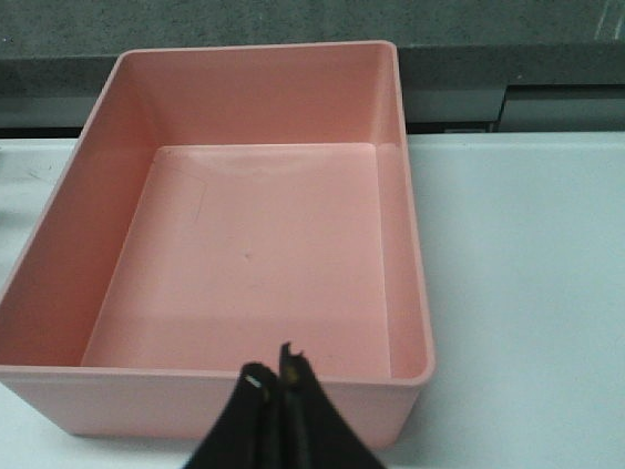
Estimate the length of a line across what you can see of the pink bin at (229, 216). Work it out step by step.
True size ≈ 23.5 cm
Edges: (28, 244), (418, 244)
Size in the image = 418 - 28 = 390 px
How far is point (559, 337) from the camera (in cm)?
37.7
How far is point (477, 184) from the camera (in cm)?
48.1
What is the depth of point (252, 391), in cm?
9.7
